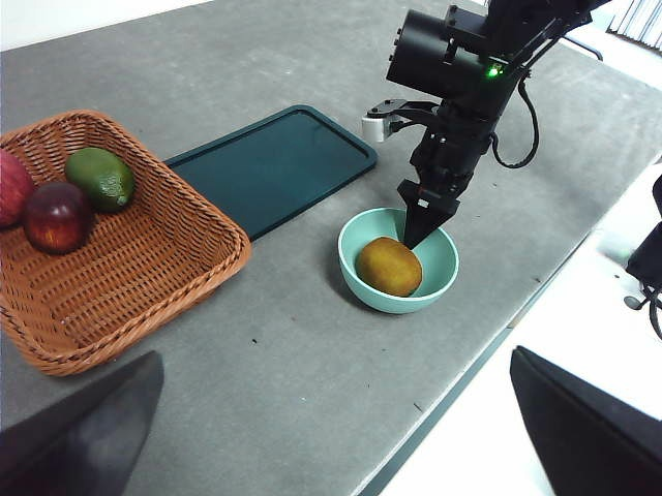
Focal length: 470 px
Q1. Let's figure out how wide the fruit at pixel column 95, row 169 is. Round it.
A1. I'd put it at 0.05 meters.

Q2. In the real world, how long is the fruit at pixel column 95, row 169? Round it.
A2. 0.07 meters, roughly.

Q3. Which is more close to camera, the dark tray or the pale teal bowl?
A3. I'd say the pale teal bowl.

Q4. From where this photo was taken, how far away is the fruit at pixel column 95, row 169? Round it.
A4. Approximately 0.47 meters.

